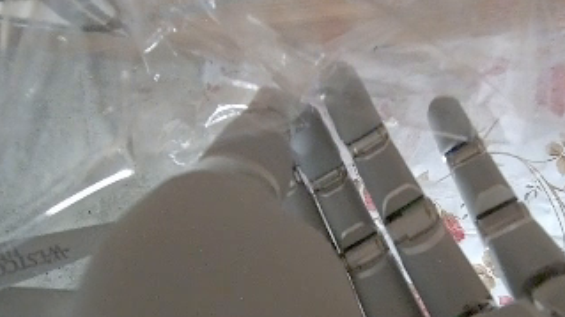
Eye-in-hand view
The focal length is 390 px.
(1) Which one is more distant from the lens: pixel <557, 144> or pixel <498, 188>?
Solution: pixel <557, 144>
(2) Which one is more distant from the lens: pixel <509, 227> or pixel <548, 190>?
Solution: pixel <548, 190>
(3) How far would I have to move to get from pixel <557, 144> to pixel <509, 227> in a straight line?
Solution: 452 mm
